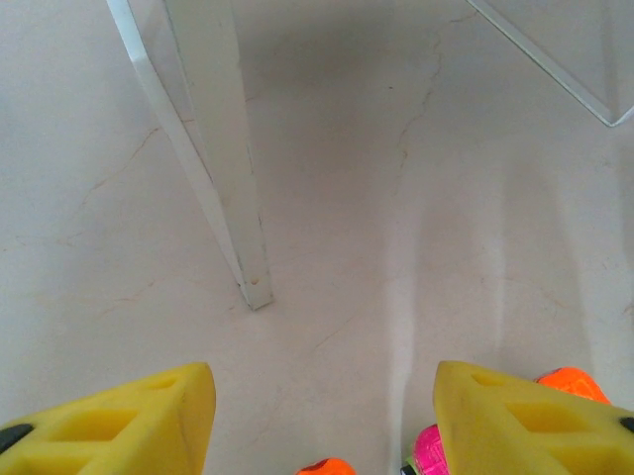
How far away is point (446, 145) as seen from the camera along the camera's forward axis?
25.6 centimetres

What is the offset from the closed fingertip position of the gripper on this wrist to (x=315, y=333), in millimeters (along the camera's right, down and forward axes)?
(-3, 12, 96)

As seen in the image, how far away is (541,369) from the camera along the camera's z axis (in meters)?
0.190

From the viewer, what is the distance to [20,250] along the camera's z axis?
198 mm

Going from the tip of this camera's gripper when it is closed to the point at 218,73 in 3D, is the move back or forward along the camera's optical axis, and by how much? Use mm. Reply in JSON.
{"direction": "back", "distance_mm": 17}

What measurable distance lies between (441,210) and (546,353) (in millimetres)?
93

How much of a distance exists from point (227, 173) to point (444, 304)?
0.473 ft

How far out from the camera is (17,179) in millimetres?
218

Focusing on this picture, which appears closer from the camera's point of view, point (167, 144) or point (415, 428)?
point (415, 428)

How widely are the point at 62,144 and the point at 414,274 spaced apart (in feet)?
0.722

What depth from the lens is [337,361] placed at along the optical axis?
0.184m

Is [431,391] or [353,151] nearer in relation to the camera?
[431,391]

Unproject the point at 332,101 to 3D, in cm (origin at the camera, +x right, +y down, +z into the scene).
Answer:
(1.0, -9.3, 26.8)

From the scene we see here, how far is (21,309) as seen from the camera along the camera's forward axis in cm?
18.4

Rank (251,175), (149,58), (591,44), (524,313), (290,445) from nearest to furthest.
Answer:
(251,175), (290,445), (524,313), (149,58), (591,44)

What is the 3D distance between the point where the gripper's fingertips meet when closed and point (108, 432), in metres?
0.046

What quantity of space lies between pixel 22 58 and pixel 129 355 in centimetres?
22.8

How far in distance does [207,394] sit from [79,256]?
0.487 feet

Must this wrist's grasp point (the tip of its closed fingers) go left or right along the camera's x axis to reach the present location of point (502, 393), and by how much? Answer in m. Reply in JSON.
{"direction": "right", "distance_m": 0.033}

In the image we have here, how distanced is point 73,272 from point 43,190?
58 mm

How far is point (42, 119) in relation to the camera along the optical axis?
0.240m

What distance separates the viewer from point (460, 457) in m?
0.079

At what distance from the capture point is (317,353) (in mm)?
185

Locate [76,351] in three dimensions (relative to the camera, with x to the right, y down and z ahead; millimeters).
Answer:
(-110, 53, 177)

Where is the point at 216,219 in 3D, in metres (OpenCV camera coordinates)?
(-0.055, -0.010, 0.214)

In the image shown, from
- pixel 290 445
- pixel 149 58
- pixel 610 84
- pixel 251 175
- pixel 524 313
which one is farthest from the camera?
pixel 610 84

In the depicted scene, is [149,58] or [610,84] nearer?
[149,58]
